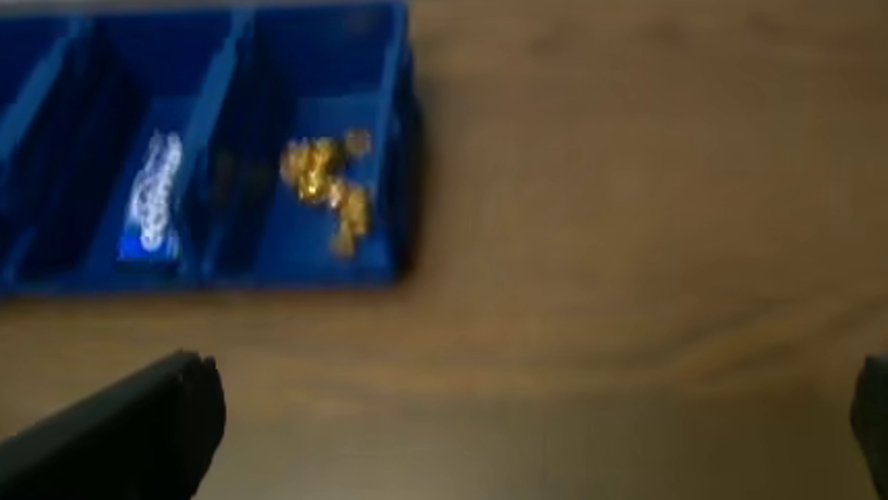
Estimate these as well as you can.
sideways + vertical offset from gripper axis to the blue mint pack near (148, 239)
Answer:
left 20.5 cm and down 12.8 cm
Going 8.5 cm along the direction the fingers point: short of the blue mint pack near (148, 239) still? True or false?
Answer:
true
